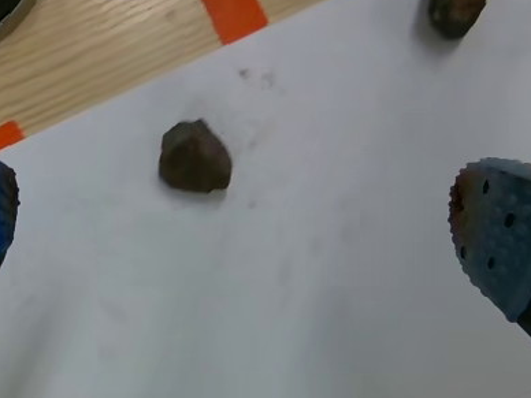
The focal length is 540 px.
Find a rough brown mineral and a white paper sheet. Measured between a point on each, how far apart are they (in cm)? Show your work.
Rough brown mineral: pixel (195, 163), depth ≈ 18.4 cm
White paper sheet: pixel (274, 341), depth ≈ 20.5 cm
Difference across the image ≈ 7.4 cm
Depth difference = 20.5 − 18.4 = 2.1 cm
Distance = √(difference across the image² + depth difference²) = √(7.4² + 2.1²) = 7.7 cm
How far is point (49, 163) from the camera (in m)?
0.197
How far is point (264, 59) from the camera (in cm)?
20.5
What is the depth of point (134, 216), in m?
0.200
